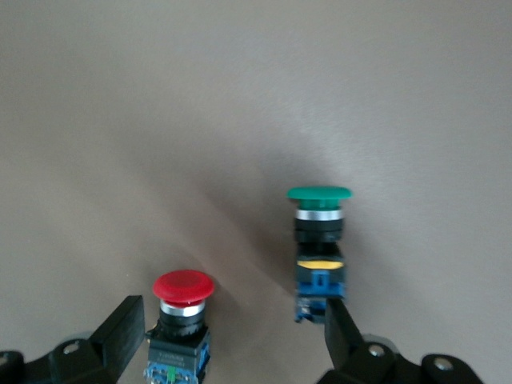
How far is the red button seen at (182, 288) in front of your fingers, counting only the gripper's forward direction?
Looks like 3.0 centimeters.
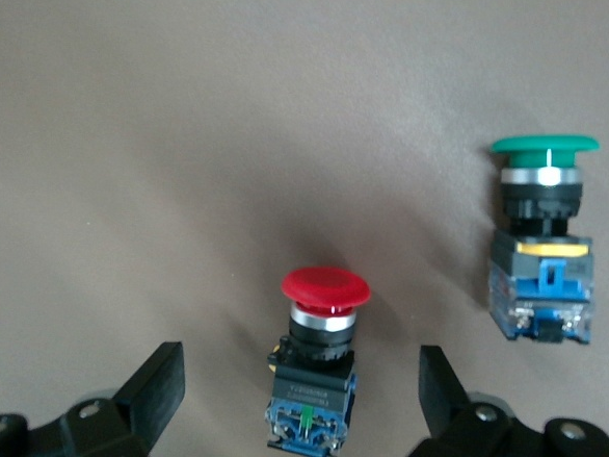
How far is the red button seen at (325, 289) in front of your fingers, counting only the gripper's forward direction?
Looks like 0.6 centimeters.
